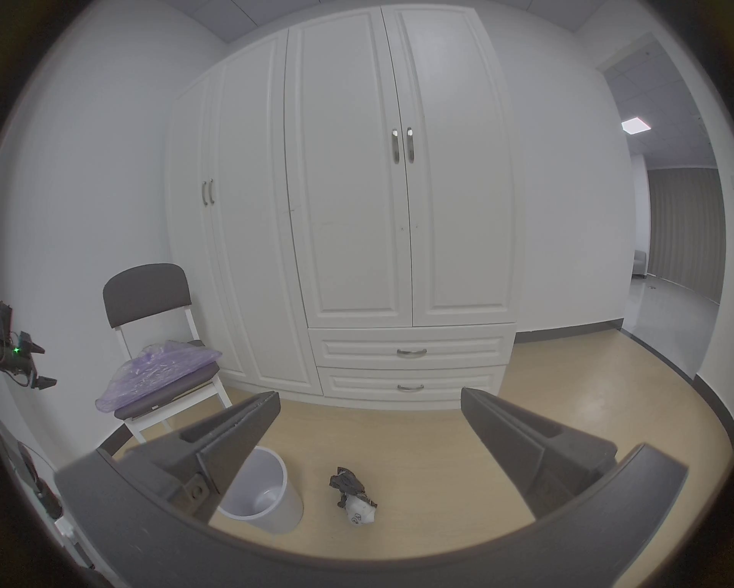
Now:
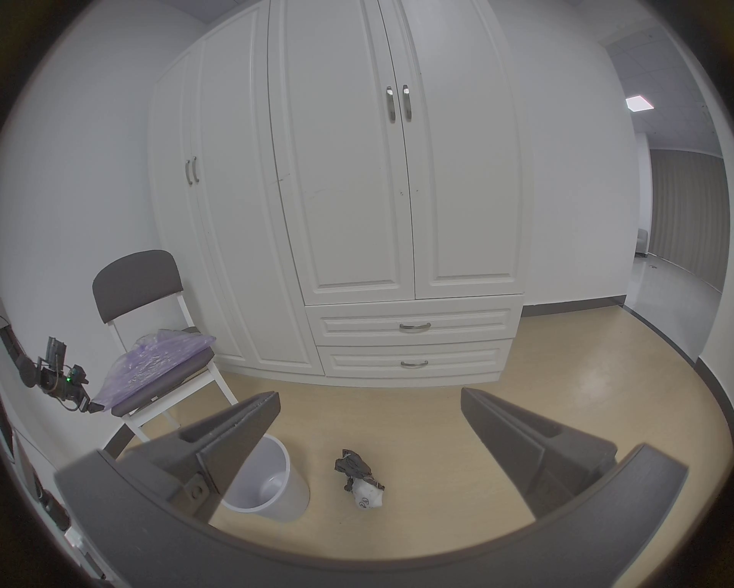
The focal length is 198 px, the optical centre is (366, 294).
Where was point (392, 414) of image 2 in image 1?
[388, 435]
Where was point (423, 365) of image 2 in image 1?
[418, 388]
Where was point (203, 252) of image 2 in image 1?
[213, 270]
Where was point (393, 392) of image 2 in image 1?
[389, 414]
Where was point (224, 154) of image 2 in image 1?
[240, 180]
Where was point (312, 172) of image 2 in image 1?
[321, 205]
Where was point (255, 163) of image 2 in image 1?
[268, 192]
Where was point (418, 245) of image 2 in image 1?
[416, 276]
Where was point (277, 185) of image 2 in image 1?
[288, 214]
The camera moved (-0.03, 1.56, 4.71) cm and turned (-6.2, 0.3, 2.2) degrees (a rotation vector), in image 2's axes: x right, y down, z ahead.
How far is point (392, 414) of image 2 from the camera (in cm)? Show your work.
Match in image 1: (388, 435)
Lens distortion: too large to triangulate
Estimated depth ≈ 72.5 cm
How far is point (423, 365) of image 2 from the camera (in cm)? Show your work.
Match in image 1: (418, 388)
Lens distortion: small
Without the rotation = (418, 388) rotated by (6.2, -0.3, -2.2) degrees = (418, 361)
Parallax in x = 418 - 423 = -5 px, too small to triangulate
Estimated depth ≈ 76.0 cm
